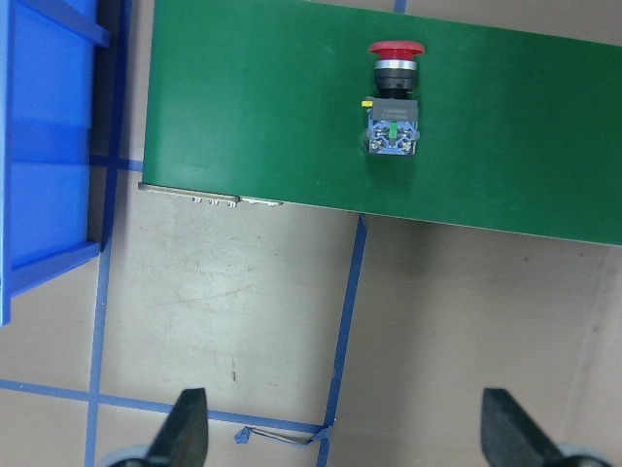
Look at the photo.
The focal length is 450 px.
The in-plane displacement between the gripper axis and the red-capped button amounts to 41mm to the right and 172mm up.
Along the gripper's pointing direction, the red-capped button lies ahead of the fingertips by 186mm.
